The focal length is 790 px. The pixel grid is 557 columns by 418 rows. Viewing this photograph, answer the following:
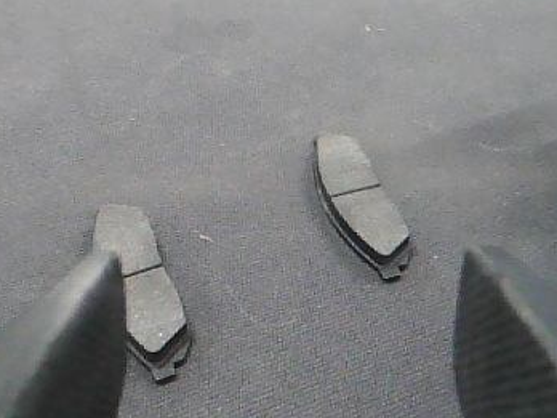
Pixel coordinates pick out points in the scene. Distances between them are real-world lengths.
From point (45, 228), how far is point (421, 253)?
208 mm

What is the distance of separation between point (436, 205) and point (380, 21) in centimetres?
19.8

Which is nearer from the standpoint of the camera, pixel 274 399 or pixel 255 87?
pixel 274 399

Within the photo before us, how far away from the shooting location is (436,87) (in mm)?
541

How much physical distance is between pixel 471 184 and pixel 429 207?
0.033 metres

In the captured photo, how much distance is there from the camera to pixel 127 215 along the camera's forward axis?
0.439 meters

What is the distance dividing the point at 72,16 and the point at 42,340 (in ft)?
1.791

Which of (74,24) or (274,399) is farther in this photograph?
(74,24)

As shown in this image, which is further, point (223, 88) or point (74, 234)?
point (223, 88)

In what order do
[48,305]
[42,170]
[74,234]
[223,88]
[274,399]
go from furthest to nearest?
[223,88] > [42,170] > [74,234] > [274,399] > [48,305]

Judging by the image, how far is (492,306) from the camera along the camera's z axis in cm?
11.1

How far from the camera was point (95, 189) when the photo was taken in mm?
469

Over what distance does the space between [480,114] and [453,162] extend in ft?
0.174

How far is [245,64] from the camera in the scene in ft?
1.831

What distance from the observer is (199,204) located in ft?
1.516

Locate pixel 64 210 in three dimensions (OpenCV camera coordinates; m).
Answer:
(-0.121, 0.000, 0.457)

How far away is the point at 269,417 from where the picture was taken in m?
0.372

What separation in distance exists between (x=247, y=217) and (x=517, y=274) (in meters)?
0.348

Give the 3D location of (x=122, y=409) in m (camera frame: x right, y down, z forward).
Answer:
(-0.070, 0.089, 0.374)

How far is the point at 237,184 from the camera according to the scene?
1.552 ft

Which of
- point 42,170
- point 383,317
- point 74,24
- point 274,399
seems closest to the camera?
point 274,399

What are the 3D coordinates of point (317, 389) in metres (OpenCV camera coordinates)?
(0.018, 0.083, 0.381)

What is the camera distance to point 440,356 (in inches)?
15.49
